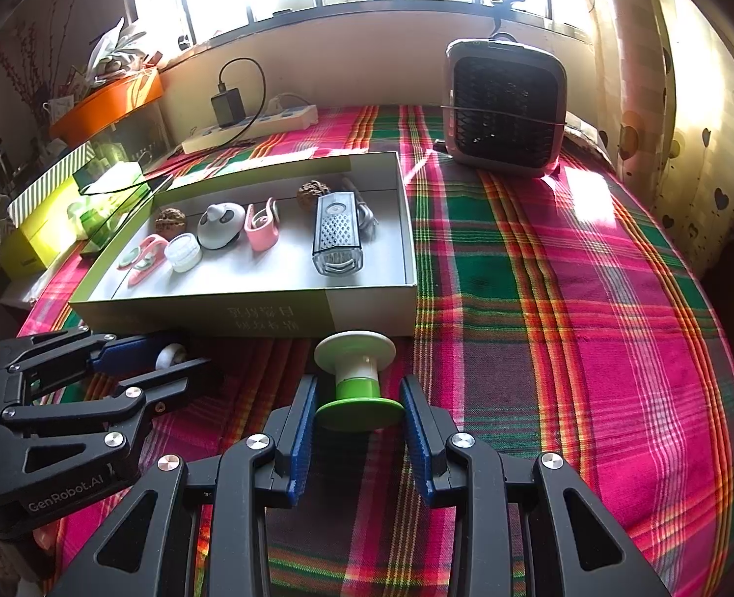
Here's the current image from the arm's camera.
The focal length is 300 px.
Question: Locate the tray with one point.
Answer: (241, 317)

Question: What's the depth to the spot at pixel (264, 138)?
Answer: 403 millimeters.

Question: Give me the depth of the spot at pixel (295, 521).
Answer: 94 millimeters.

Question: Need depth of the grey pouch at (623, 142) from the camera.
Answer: I can't find the grey pouch in this picture.

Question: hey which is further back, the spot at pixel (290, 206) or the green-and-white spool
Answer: The spot at pixel (290, 206).

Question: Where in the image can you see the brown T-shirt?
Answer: No brown T-shirt in view, so I can't say.

